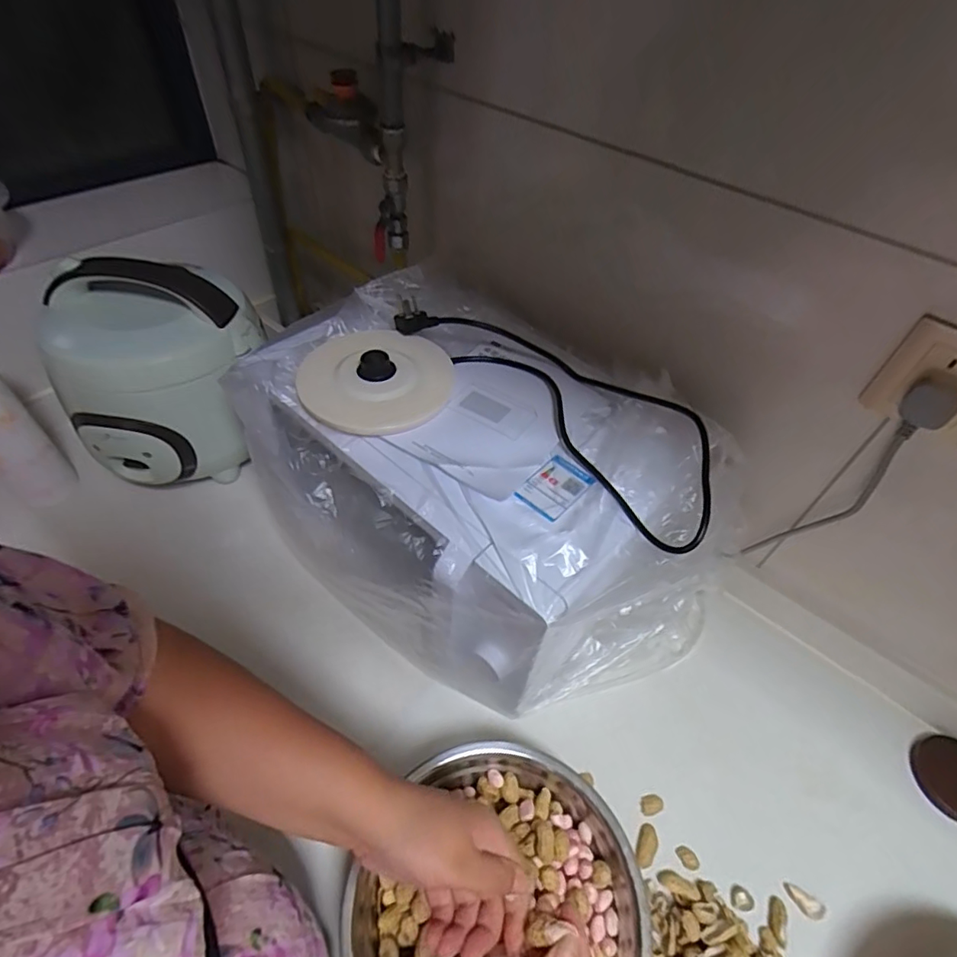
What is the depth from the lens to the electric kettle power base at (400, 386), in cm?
52.5
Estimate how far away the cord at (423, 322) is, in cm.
52.3
